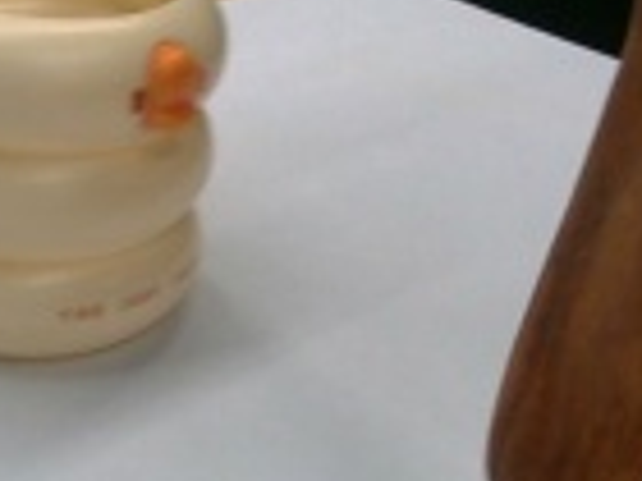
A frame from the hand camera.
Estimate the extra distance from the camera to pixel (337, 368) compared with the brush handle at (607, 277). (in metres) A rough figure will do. 0.14 m.
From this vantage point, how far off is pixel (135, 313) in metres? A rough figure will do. 0.28 m.
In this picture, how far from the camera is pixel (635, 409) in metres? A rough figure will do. 0.16 m.
